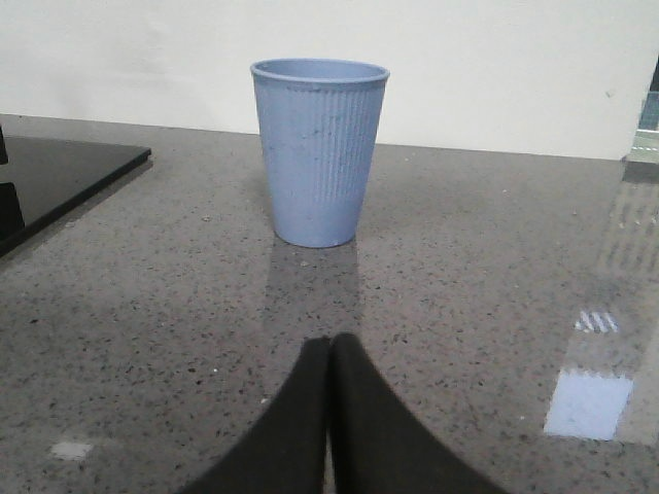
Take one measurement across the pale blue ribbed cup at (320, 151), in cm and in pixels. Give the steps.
Real span ≈ 12.5 cm
Endpoints: (320, 59), (320, 246)
Span in pixels = 246 − 59 = 187 px
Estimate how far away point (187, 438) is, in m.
0.189
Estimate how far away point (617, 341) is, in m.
0.261
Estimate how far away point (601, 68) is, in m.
0.505
